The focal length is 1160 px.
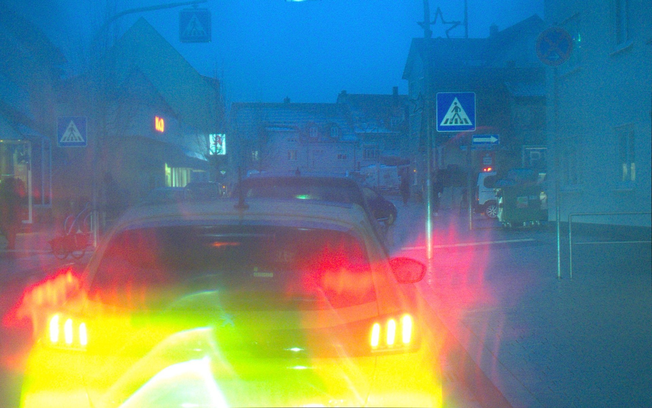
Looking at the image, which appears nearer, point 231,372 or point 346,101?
point 231,372

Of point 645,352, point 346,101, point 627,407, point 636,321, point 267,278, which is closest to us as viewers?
point 267,278

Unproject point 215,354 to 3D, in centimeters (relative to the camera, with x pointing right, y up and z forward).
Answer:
(-39, -56, 423)

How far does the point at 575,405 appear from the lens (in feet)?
25.8

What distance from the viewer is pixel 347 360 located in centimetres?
428

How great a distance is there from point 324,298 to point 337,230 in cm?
60

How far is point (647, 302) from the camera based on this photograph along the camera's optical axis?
13404 mm

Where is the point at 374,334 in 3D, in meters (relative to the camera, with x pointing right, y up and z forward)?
(0.19, -0.50, 4.39)

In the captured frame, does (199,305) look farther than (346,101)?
No

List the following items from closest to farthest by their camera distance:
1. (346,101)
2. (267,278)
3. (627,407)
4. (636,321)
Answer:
(267,278), (627,407), (636,321), (346,101)

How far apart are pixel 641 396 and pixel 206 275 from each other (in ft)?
14.5

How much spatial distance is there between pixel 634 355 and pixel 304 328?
5.97 meters

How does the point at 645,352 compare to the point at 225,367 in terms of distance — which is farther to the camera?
the point at 645,352

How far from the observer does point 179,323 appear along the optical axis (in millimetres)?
4312

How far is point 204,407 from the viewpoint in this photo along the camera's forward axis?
4260 mm

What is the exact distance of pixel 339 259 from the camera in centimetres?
464

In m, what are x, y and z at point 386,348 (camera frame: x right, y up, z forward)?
(0.24, -0.56, 4.40)

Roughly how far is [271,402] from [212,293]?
20.5 inches

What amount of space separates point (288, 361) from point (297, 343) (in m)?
0.08

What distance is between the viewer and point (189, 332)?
4.27 metres

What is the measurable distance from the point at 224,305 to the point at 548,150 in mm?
31006

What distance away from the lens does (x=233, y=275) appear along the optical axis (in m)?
4.63

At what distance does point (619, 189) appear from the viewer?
24.0 meters
